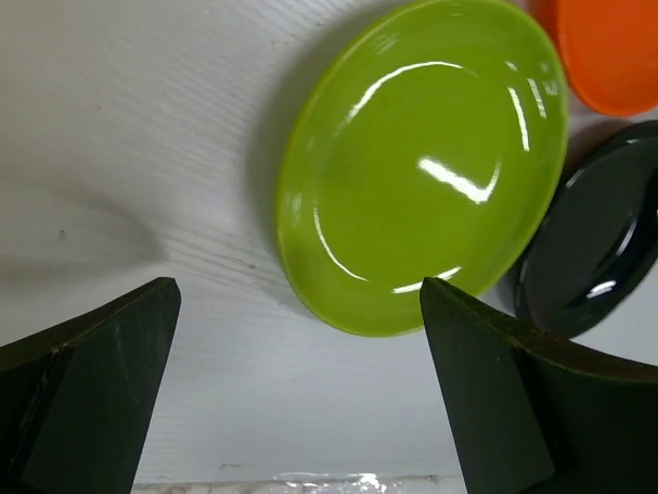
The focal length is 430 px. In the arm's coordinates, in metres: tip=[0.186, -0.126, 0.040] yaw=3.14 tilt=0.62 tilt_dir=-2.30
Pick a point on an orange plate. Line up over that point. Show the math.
Orange plate: at (598, 16)
Going straight down, the gripper lands at: (276, 260)
Gap right in the picture ≈ 0.166 m
Gap up in the picture ≈ 0.087 m
Picture right, in the arm's axes = (cos(yaw), sin(yaw)) = (cos(3.14), sin(3.14)) = (-1.000, 0.002)
Picture up, in the arm's axes = (-sin(yaw), cos(yaw)) = (-0.002, -1.000)
Move = gap right × picture right + gap up × picture up = 0.166 × (-1.000, 0.002) + 0.087 × (-0.002, -1.000) = (-0.166, -0.087) m
New position = tip + move = (0.186, -0.126) + (-0.166, -0.087) = (0.020, -0.213) m
Length of the move = √((-0.166)² + (-0.087)²) = 0.187 m
Lined up already (within 0.02 m)? 0.187 ≥ 0.02, so no
